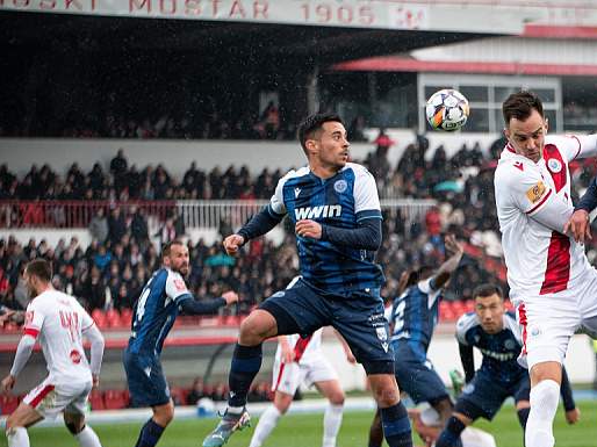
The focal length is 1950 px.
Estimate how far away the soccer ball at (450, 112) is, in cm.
1290.6
